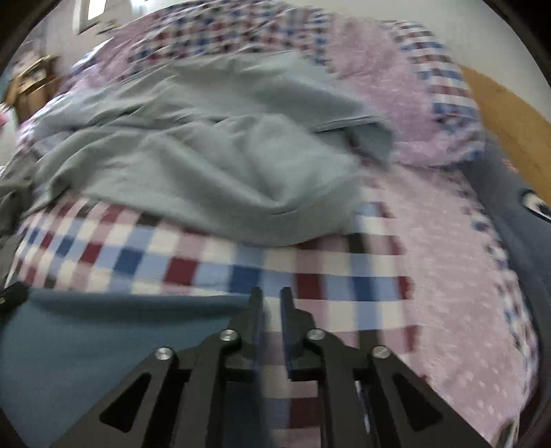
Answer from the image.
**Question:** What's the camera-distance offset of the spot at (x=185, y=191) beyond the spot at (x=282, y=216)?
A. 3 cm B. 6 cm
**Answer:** A

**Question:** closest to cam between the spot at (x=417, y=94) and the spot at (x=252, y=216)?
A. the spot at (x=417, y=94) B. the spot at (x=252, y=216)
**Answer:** B

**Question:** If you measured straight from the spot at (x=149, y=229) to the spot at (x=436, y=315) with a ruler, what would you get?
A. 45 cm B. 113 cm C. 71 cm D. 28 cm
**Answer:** D

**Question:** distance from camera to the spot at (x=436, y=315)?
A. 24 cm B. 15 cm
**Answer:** B

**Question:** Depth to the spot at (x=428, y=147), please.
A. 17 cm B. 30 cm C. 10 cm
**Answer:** B

